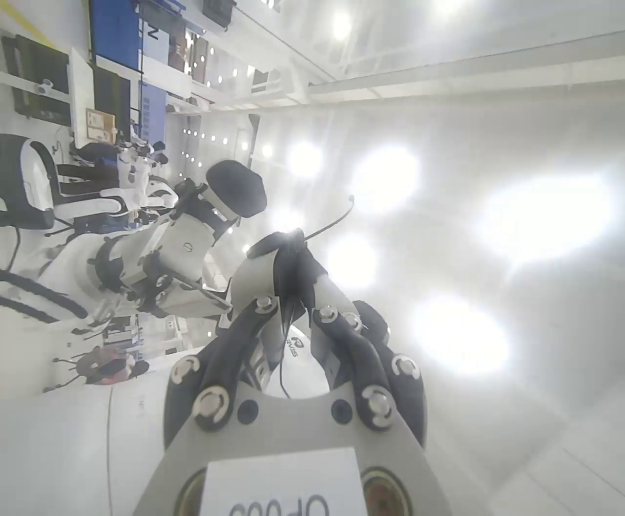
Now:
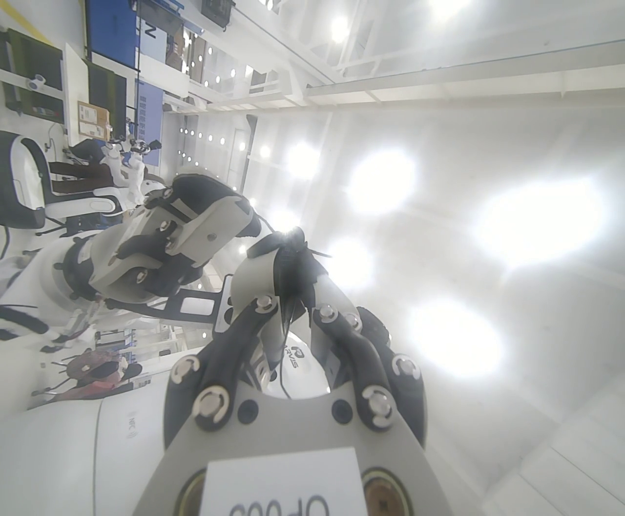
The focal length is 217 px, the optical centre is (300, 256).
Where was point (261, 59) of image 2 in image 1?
[263, 58]
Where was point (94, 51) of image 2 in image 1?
[99, 54]
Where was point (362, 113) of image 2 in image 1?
[364, 111]
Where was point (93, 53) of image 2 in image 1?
[98, 57]
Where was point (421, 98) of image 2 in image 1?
[424, 95]
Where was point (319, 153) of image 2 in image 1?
[321, 151]
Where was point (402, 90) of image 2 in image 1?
[404, 87]
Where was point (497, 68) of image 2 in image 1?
[500, 62]
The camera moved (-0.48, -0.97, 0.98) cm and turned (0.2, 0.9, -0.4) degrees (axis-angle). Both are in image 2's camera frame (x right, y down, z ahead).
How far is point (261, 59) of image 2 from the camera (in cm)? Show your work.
In image 1: (263, 58)
Lens distortion: small
Without the rotation = (263, 58) rotated by (-0.2, -0.9, 0.4) degrees = (261, 59)
Shift in x = 261 - 261 = 0 px, too small to triangulate
Estimated depth ~ 279.9 cm
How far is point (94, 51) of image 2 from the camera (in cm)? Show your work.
In image 1: (99, 54)
Lens distortion: small
Without the rotation = (99, 54) rotated by (-0.2, -0.9, 0.4) degrees = (95, 51)
Shift in x = 95 - 94 = 1 px, too small to triangulate
Estimated depth ~ 343.0 cm
